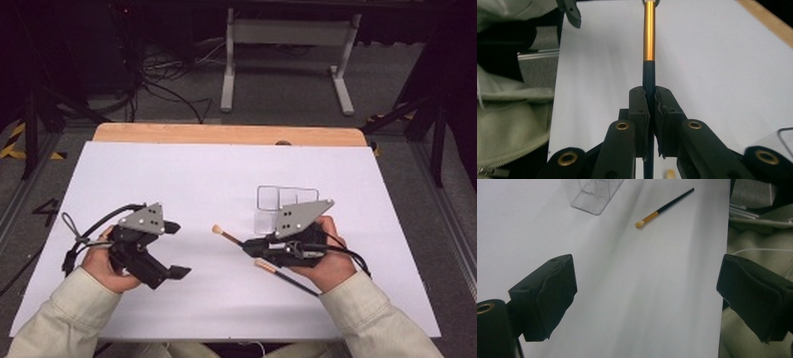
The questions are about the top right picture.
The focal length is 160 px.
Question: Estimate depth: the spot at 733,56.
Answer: roughly 0.337 m

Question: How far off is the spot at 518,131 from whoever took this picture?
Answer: roughly 0.244 m

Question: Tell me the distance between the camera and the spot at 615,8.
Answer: roughly 0.436 m

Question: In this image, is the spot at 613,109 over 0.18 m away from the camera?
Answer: yep

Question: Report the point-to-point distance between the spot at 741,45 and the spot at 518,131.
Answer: roughly 0.460 m

